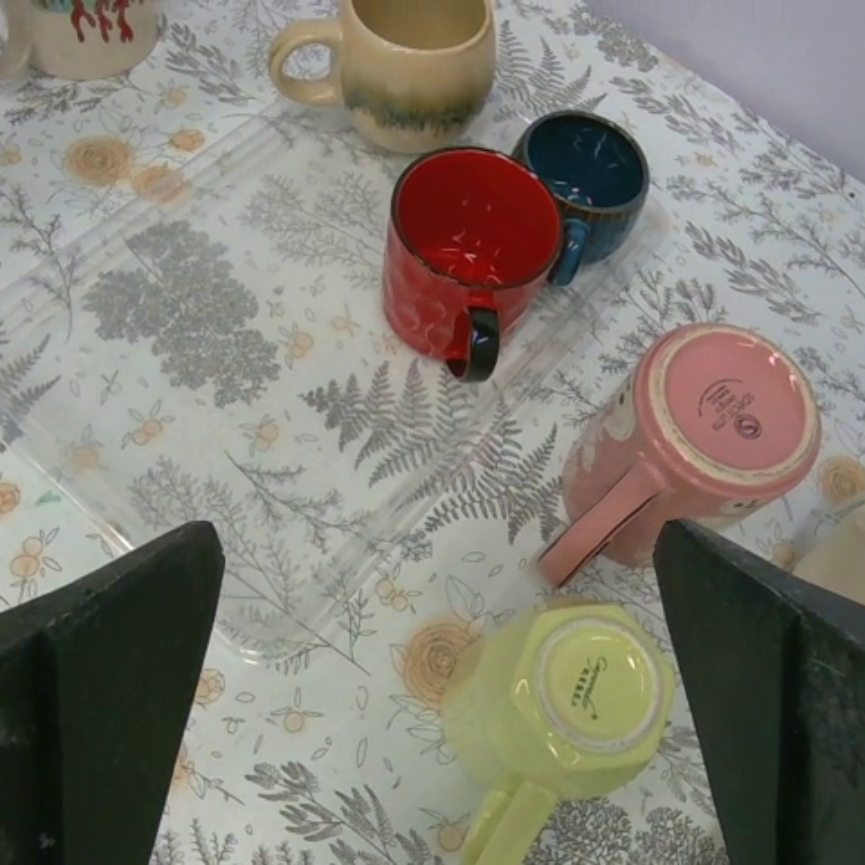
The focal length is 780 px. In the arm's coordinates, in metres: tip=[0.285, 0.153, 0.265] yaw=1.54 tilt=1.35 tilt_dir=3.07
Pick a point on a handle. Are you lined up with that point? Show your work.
Handle: at (575, 548)
Where the gripper would land if lowered straight down: (368, 716)
Gap right in the picture: about 0.089 m
Gap up in the picture: about 0.066 m
Picture right, in the arm's axes = (cos(yaw), sin(yaw)) = (cos(1.54), sin(1.54)) = (0.031, 1.000)
Picture up, in the arm's axes = (-sin(yaw), cos(yaw)) = (-1.000, 0.031)
Move = gap right * picture right + gap up * picture up = 0.089 * (0.031, 1.000) + 0.066 * (-1.000, 0.031) = (-0.063, 0.091) m
New position = tip + move = (0.285, 0.153) + (-0.063, 0.091) = (0.222, 0.244) m
Distance to move = sqrt((-0.063)^2 + 0.091^2) = 0.111 m
Lined up (within 0.02 m)? 0.111 >= 0.02, so no
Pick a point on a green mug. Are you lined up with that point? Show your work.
Green mug: at (559, 694)
Where the gripper would land if lowered straight down: (368, 716)
Gap right in the picture: about 0.063 m
Gap up in the picture: about -0.006 m (as if seen from straight overhead; perspective puts the point's pixel above the landing spot)
Picture right, in the arm's axes = (cos(yaw), sin(yaw)) = (cos(1.54), sin(1.54)) = (0.031, 1.000)
Picture up, in the arm's axes = (-sin(yaw), cos(yaw)) = (-1.000, 0.031)
Move = gap right * picture right + gap up * picture up = 0.063 * (0.031, 1.000) + (-0.006) * (-1.000, 0.031) = (0.008, 0.063) m
New position = tip + move = (0.285, 0.153) + (0.008, 0.063) = (0.293, 0.216) m
Distance to move = sqrt(0.008^2 + 0.063^2) = 0.064 m
Lined up (within 0.02 m)? 0.064 >= 0.02, so no
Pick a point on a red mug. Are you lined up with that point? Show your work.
Red mug: at (474, 233)
Where the gripper would land if lowered straight down: (368, 716)
Gap right in the picture: about 0.049 m
Gap up in the picture: about 0.261 m
Picture right, in the arm's axes = (cos(yaw), sin(yaw)) = (cos(1.54), sin(1.54)) = (0.031, 1.000)
Picture up, in the arm's axes = (-sin(yaw), cos(yaw)) = (-1.000, 0.031)
Move = gap right * picture right + gap up * picture up = 0.049 * (0.031, 1.000) + 0.261 * (-1.000, 0.031) = (-0.259, 0.057) m
New position = tip + move = (0.285, 0.153) + (-0.259, 0.057) = (0.026, 0.210) m
Distance to move = sqrt((-0.259)^2 + 0.057^2) = 0.265 m
Lined up (within 0.02 m)? 0.265 >= 0.02, so no
